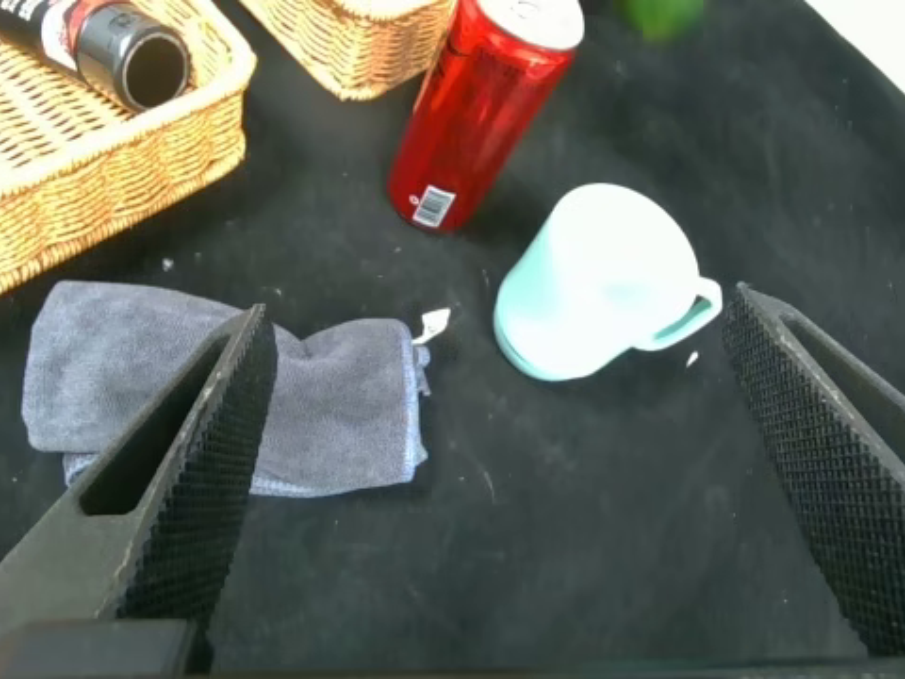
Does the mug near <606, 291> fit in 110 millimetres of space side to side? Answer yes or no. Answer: yes
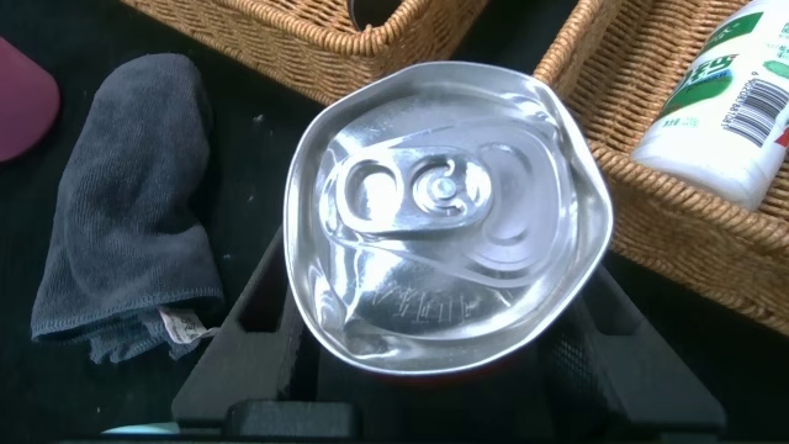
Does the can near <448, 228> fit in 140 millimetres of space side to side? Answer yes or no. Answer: yes
